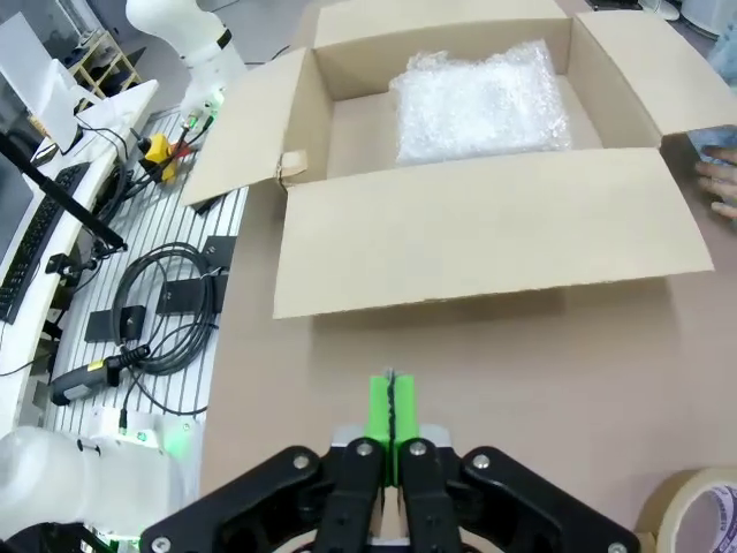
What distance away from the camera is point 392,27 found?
45.5 centimetres

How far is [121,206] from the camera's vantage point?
2.685ft

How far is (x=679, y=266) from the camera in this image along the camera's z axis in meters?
0.237

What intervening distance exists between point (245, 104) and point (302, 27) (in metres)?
0.428

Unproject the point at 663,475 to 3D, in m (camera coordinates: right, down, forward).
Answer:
(0.251, 0.160, 0.259)

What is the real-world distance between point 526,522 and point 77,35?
3926 mm

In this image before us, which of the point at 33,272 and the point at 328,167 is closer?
the point at 328,167

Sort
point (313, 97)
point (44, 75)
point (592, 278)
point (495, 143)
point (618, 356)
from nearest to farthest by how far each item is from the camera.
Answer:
point (592, 278)
point (618, 356)
point (495, 143)
point (313, 97)
point (44, 75)

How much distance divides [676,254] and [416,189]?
0.689 feet

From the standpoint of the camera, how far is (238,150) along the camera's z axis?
1.301 feet

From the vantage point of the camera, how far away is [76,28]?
2270 mm

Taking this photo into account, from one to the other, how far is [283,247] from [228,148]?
0.538 ft

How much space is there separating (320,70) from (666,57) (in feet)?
1.427

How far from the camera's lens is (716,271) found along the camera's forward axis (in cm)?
31.9

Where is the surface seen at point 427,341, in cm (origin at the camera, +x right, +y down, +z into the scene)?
(5.3, 4.9, 36.7)

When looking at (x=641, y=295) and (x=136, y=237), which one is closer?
(x=641, y=295)

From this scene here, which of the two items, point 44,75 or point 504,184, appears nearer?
point 504,184

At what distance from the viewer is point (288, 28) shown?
2491mm

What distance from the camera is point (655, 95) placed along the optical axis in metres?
0.298

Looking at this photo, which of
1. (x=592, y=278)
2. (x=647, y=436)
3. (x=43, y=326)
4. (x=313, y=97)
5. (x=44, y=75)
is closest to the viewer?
(x=592, y=278)

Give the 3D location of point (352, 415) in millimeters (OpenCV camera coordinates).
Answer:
(-14, 113, 350)

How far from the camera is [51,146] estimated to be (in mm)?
995

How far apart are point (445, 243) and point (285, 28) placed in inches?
115.94
